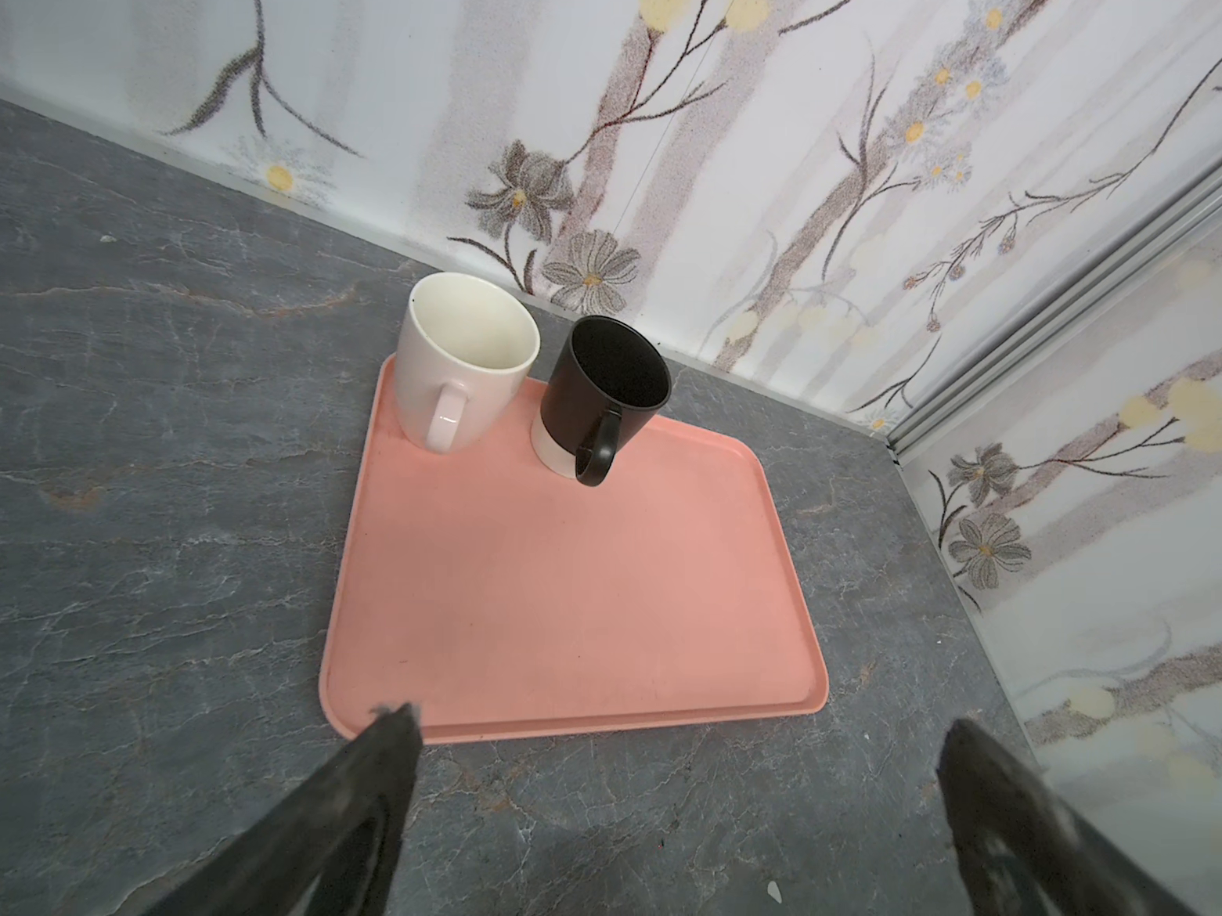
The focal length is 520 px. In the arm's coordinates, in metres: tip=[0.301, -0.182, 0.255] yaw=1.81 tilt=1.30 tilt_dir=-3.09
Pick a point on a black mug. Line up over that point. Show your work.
Black mug: pixel (578, 428)
Spot straight below the gripper: (373, 897)
Offset right in the image: about 0.036 m
Offset up in the image: about 0.249 m
Image right, in the arm's axes = (cos(yaw), sin(yaw)) = (cos(1.81), sin(1.81)) = (-0.237, 0.972)
Image up, in the arm's axes = (-sin(yaw), cos(yaw)) = (-0.972, -0.237)
Move = offset right * image right + offset up * image up = 0.036 * (-0.237, 0.972) + 0.249 * (-0.972, -0.237) = (-0.251, -0.024) m
Goal = tip + move = (0.301, -0.182) + (-0.251, -0.024) = (0.050, -0.206) m
Length of the move = sqrt((-0.251)^2 + (-0.024)^2) = 0.252 m
Lined up already (within 0.02 m)? 0.252 >= 0.02, so no
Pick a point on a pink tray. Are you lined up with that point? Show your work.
Pink tray: pixel (542, 604)
Spot straight below the gripper: (373, 897)
Offset right in the image: about 0.053 m
Offset up in the image: about 0.149 m
Image right, in the arm's axes = (cos(yaw), sin(yaw)) = (cos(1.81), sin(1.81)) = (-0.237, 0.972)
Image up, in the arm's axes = (-sin(yaw), cos(yaw)) = (-0.972, -0.237)
Move = offset right * image right + offset up * image up = 0.053 * (-0.237, 0.972) + 0.149 * (-0.972, -0.237) = (-0.157, 0.016) m
Goal = tip + move = (0.301, -0.182) + (-0.157, 0.016) = (0.144, -0.166) m
Length of the move = sqrt((-0.157)^2 + 0.016^2) = 0.158 m
Lined up (within 0.02 m)? 0.158 >= 0.02, so no
